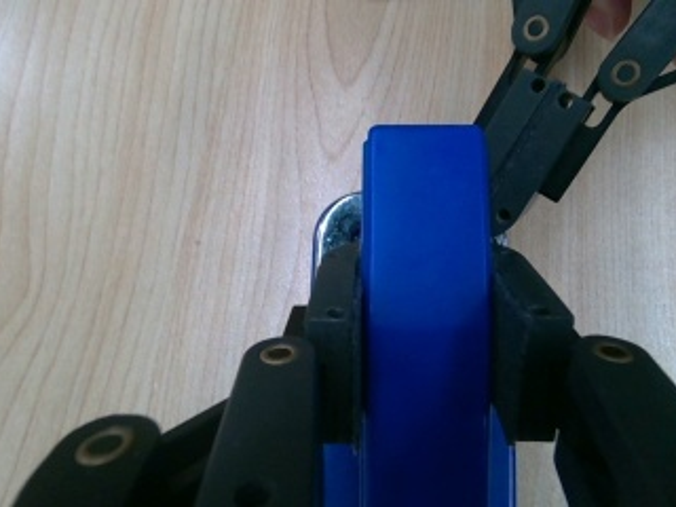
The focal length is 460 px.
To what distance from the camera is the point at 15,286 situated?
0.154m

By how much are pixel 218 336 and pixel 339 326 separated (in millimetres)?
87

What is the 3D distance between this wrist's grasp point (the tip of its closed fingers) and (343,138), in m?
0.064

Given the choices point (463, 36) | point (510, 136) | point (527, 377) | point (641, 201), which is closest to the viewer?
point (527, 377)

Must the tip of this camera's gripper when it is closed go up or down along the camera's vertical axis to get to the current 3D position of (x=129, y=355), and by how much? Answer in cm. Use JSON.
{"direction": "down", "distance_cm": 2.4}

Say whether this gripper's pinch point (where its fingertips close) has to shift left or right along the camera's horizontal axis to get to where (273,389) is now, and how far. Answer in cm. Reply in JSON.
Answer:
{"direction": "left", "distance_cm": 2.6}

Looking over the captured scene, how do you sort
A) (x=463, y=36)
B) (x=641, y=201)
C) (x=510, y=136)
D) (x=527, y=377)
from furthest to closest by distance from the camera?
(x=463, y=36) > (x=641, y=201) > (x=510, y=136) > (x=527, y=377)

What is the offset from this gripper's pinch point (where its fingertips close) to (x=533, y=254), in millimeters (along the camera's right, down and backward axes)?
(43, -7, -25)

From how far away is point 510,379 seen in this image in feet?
0.221

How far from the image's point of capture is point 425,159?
7.7 centimetres

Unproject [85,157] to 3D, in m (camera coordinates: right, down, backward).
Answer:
(-0.086, -0.033, -0.163)

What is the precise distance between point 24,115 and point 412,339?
0.170 metres

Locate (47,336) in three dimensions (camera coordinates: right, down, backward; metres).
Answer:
(-0.090, 0.026, -0.149)

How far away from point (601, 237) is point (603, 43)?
0.071 m

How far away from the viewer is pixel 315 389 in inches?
2.36

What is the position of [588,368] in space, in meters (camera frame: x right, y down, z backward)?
(0.034, 0.015, -0.059)

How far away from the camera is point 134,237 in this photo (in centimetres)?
15.4

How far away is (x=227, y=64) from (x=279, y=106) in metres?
0.027

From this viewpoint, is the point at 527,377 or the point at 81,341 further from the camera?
the point at 81,341

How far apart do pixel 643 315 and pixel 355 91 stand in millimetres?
116

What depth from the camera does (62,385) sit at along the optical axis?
0.145 metres

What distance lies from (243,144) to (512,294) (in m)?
0.115

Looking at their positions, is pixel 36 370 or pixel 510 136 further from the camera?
pixel 36 370

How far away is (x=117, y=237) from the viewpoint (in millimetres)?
155

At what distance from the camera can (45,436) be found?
0.141 m

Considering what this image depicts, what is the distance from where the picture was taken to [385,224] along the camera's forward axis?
75mm

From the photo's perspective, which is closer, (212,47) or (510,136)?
(510,136)
